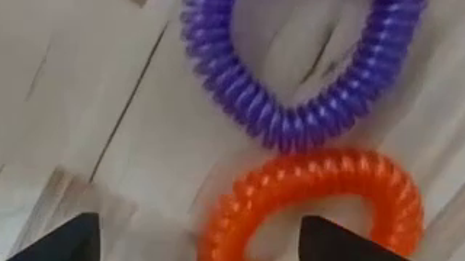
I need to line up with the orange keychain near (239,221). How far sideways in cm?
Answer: About 0.6 cm right, I think.
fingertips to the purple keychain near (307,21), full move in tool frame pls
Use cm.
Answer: The fingertips need to go 1.7 cm right, 4.9 cm up and 0.0 cm back.
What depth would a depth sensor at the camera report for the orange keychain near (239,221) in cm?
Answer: 10.3 cm.
